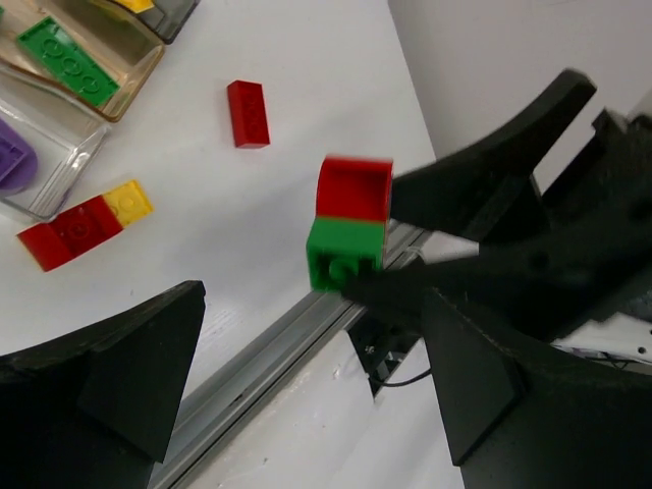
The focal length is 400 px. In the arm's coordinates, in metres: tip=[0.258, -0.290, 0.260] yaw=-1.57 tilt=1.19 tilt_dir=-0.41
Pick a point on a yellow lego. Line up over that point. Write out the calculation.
Yellow lego: at (127, 201)
Going straight down, the gripper lands at: (104, 297)
Error right in the image ≈ 0.008 m
Error up in the image ≈ 0.080 m
Image right, in the arm's axes = (cos(yaw), sin(yaw)) = (cos(-1.57), sin(-1.57)) = (0.001, -1.000)
Image up, in the arm's axes = (-sin(yaw), cos(yaw)) = (1.000, 0.001)
Move = error right × image right + error up × image up = 0.008 × (0.001, -1.000) + 0.080 × (1.000, 0.001) = (0.080, -0.008) m
New position = tip + move = (0.258, -0.290) + (0.080, -0.008) = (0.338, -0.298) m
Length of the move = √(0.080² + (-0.008)²) = 0.080 m
Already lined up (within 0.02 m)? 0.080 ≥ 0.02, so no
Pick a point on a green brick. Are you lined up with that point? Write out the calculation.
Green brick: at (344, 247)
Going straight down, the gripper lands at: (104, 297)
Error right in the image ≈ 0.022 m
Error up in the image ≈ 0.020 m
Image right, in the arm's axes = (cos(yaw), sin(yaw)) = (cos(-1.57), sin(-1.57)) = (0.001, -1.000)
Image up, in the arm's axes = (-sin(yaw), cos(yaw)) = (1.000, 0.001)
Move = error right × image right + error up × image up = 0.022 × (0.001, -1.000) + 0.020 × (1.000, 0.001) = (0.020, -0.022) m
New position = tip + move = (0.258, -0.290) + (0.020, -0.022) = (0.278, -0.312) m
Length of the move = √(0.020² + (-0.022)²) = 0.030 m
Lined up (within 0.02 m)? 0.030 ≥ 0.02, so no
